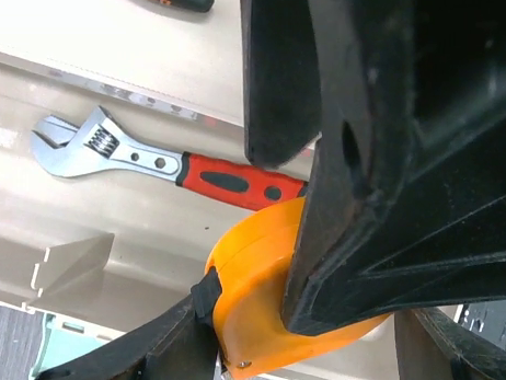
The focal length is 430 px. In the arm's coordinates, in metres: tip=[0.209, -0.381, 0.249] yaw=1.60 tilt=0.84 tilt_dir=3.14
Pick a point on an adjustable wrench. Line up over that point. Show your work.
Adjustable wrench: at (67, 150)
Going straight down, the gripper lands at: (303, 294)
Gap right in the image ≈ -0.186 m
Gap up in the image ≈ 0.082 m
Image right, in the arm's axes = (cos(yaw), sin(yaw)) = (cos(1.60), sin(1.60)) = (-0.029, 1.000)
Image up, in the arm's axes = (-sin(yaw), cos(yaw)) = (-1.000, -0.029)
Move = gap right · image right + gap up · image up = -0.186 · (-0.029, 1.000) + 0.082 · (-1.000, -0.029) = (-0.077, -0.188) m
Goal = tip + move = (0.209, -0.381) + (-0.077, -0.188) = (0.132, -0.569) m
Distance to move = √((-0.077)² + (-0.188)²) = 0.203 m
Already lined up (within 0.02 m)? 0.203 ≥ 0.02, so no
